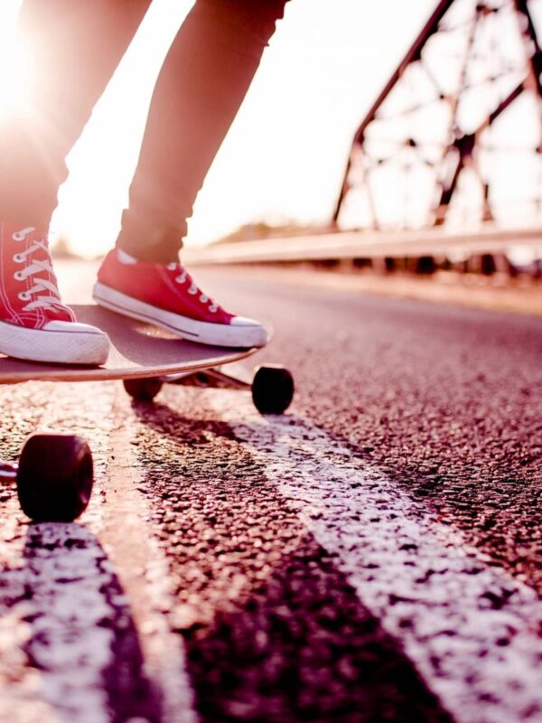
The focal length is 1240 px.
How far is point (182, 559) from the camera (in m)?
1.088
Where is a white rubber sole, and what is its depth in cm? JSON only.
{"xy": [181, 323], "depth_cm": 158.0}
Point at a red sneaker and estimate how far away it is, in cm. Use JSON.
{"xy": [170, 303], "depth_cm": 158.2}
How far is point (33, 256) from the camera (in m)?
1.343
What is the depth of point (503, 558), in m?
1.114
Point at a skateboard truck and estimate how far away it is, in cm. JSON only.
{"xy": [260, 386], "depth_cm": 164.1}
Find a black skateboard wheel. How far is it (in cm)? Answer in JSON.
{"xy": [54, 477], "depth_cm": 112.9}
